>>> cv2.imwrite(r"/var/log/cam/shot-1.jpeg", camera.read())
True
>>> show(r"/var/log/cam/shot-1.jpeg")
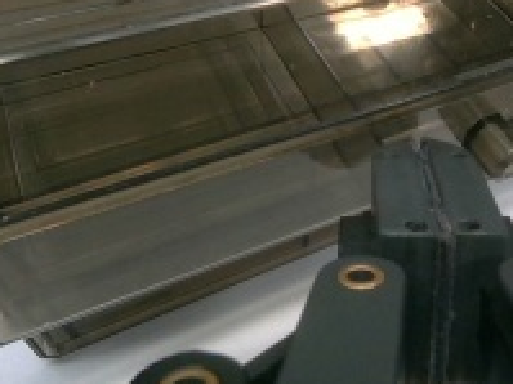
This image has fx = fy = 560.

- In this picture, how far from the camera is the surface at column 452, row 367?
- 80mm
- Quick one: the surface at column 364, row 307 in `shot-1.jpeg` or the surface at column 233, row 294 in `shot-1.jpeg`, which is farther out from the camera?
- the surface at column 233, row 294 in `shot-1.jpeg`
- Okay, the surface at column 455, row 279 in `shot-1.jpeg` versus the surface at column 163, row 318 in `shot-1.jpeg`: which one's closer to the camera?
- the surface at column 455, row 279 in `shot-1.jpeg`
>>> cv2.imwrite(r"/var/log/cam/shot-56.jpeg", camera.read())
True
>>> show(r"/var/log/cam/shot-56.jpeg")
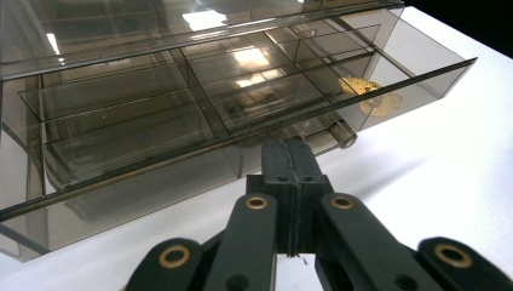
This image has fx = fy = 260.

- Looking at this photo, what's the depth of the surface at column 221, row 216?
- 178mm
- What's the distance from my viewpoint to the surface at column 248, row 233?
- 60mm
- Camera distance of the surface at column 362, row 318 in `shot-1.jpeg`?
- 64mm
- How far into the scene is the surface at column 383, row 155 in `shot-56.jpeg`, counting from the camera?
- 228mm
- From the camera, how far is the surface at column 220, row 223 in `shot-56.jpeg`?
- 175mm
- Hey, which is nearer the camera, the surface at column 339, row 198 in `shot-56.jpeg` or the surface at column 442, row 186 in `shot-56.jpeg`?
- the surface at column 339, row 198 in `shot-56.jpeg`
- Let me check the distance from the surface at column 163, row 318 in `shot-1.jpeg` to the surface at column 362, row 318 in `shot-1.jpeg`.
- 128mm
